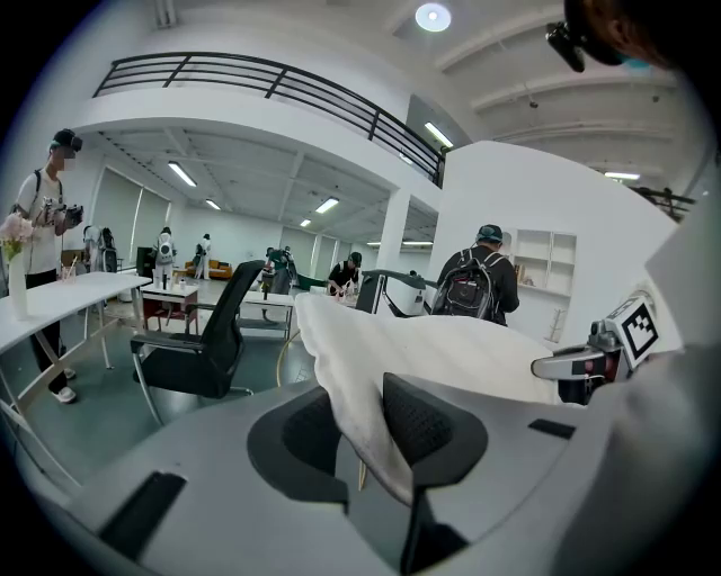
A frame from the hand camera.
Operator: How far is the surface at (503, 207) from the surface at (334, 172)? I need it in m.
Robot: 2.64 metres.
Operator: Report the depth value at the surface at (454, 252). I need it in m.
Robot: 2.40 metres.
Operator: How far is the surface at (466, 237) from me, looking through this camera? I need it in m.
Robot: 2.23 metres.
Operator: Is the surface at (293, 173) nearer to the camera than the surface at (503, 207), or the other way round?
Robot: The surface at (503, 207).
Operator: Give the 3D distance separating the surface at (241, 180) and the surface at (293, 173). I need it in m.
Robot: 1.81 metres.
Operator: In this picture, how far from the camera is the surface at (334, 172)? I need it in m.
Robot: 2.54 metres.
